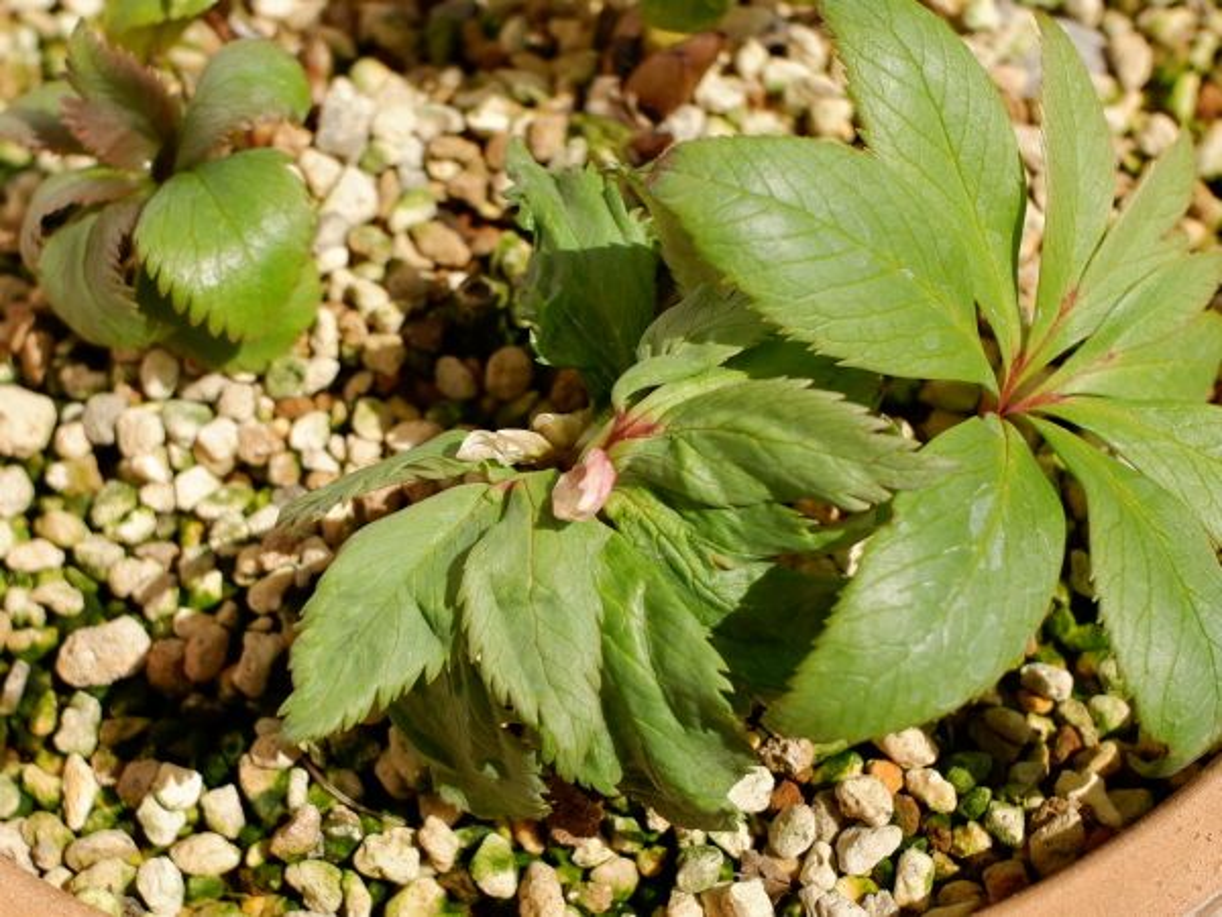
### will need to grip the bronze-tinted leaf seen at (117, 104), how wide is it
Somewhere near 1.6cm.

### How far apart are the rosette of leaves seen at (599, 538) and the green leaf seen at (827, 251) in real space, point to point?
I get 4.8cm.

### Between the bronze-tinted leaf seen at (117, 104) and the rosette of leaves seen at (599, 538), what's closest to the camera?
Pretty sure it's the rosette of leaves.

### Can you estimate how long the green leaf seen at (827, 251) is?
It measures roughly 4.9cm.

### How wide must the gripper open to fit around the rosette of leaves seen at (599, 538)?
7.3cm or so.

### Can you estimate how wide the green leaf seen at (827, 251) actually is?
Maybe 2.4cm.

